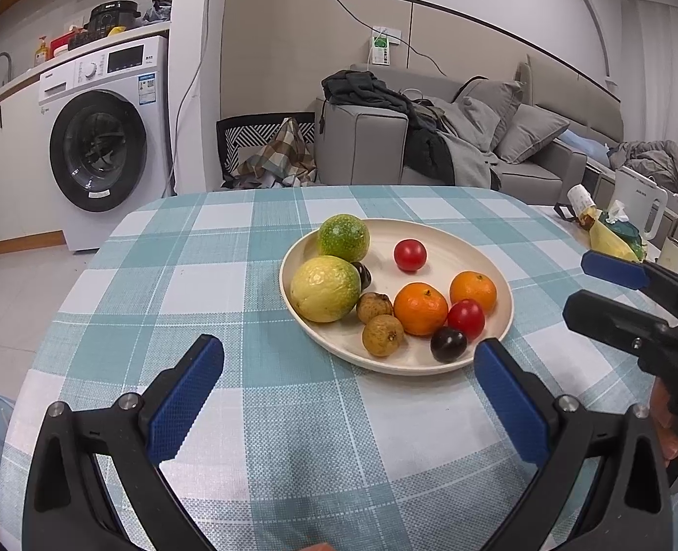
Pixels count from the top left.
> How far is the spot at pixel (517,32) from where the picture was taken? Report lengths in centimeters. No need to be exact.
116 centimeters
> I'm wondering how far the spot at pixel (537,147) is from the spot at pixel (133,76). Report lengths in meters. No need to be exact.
1.70 meters
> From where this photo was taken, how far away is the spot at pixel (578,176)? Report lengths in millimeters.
1131 millimeters
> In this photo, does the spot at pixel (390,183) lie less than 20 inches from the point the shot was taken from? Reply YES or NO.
NO
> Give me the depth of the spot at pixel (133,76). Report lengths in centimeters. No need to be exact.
60 centimeters
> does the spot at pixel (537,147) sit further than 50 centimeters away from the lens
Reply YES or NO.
YES
